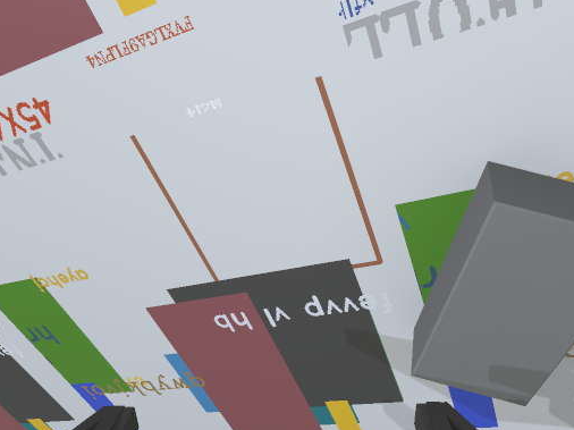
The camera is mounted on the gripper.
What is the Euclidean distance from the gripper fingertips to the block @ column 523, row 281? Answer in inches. 2.7 in.
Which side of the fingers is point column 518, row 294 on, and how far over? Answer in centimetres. 6.1 cm right.
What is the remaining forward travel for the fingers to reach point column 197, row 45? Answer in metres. 0.043 m.
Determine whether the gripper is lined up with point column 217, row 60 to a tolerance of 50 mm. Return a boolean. False
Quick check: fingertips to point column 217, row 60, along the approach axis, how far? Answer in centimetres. 4.3 cm.
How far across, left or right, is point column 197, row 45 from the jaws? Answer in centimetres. 1.9 cm left.
